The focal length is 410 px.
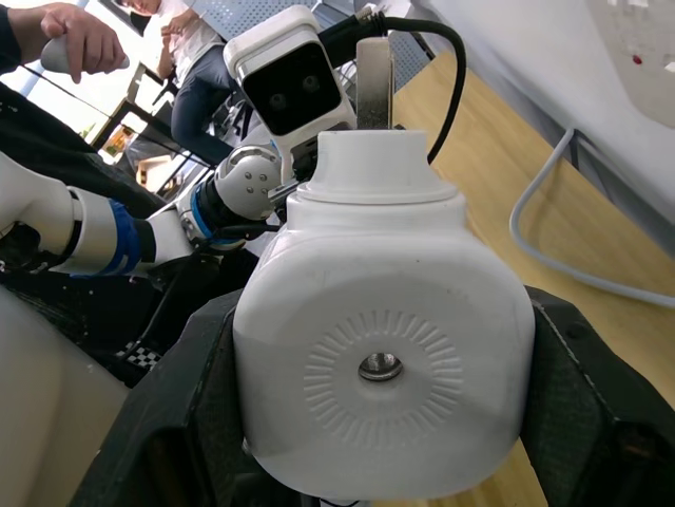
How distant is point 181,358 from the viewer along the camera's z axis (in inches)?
2.70

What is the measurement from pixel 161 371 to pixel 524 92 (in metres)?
0.538

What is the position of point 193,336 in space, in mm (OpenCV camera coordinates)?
(-26, 16, 74)

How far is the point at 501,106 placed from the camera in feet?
1.521

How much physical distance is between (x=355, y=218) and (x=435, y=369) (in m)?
0.032

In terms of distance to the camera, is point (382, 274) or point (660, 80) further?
point (660, 80)

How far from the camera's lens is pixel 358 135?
7.7 centimetres

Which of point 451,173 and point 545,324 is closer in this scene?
point 545,324

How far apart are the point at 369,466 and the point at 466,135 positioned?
452 mm

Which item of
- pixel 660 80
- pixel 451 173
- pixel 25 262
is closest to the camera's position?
pixel 660 80

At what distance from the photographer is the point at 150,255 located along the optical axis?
1.192 feet

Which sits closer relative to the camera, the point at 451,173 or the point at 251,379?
the point at 251,379

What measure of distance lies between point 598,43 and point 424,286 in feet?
0.911

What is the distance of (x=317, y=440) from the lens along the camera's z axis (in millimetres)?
82

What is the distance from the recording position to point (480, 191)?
0.415m

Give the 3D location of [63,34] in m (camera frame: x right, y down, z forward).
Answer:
(-0.381, -0.302, 0.567)

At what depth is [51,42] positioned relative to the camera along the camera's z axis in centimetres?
57.0

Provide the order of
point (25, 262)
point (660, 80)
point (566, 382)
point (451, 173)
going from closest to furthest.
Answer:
1. point (566, 382)
2. point (660, 80)
3. point (25, 262)
4. point (451, 173)

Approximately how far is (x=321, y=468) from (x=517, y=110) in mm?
517

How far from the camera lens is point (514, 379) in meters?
0.077

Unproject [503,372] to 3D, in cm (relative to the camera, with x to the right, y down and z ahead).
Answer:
(3.1, 2.3, 7.6)

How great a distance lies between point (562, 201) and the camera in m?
0.350

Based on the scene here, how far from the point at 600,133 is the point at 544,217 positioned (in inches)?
3.77
